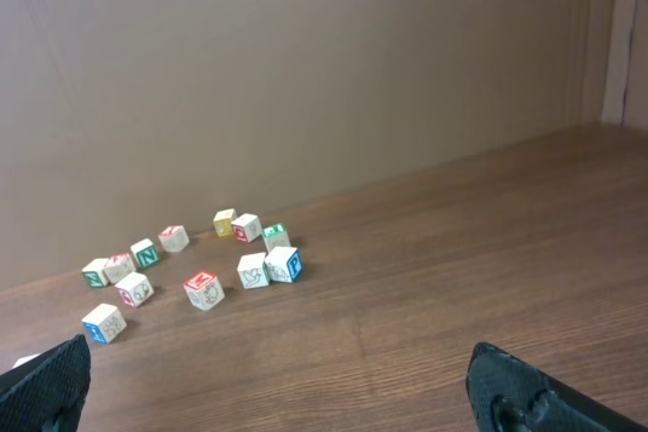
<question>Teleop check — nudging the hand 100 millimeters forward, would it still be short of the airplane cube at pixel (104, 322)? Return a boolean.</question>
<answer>True</answer>
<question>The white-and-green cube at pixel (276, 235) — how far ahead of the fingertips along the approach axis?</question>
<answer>374 millimeters.</answer>
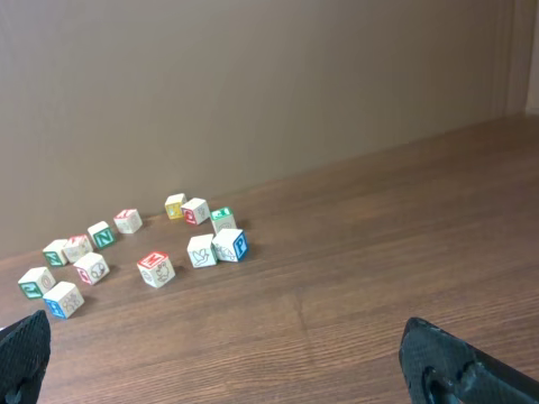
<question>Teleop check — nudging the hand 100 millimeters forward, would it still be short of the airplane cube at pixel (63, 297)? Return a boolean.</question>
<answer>True</answer>
